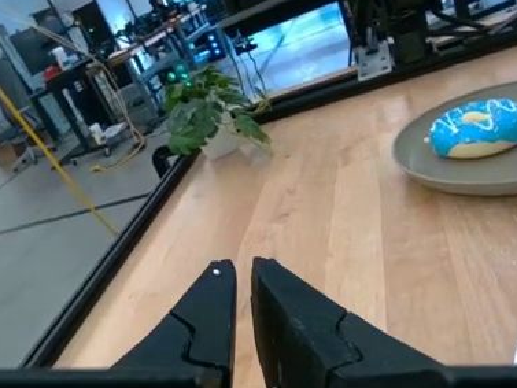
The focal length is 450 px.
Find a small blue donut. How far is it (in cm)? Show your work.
Pixel: (484, 126)
Opposite edges: (474, 101), (483, 155)
Span in the image = sqrt((483 - 474)^2 + (155 - 101)^2) = 55 px
Actual span ≈ 5.2 cm
Distance = focal length * actual span / span in the image = 450 * 5.2 / 55 = 42.5 cm
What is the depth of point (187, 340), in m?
0.065
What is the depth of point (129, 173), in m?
3.737
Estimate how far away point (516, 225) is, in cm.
32.3
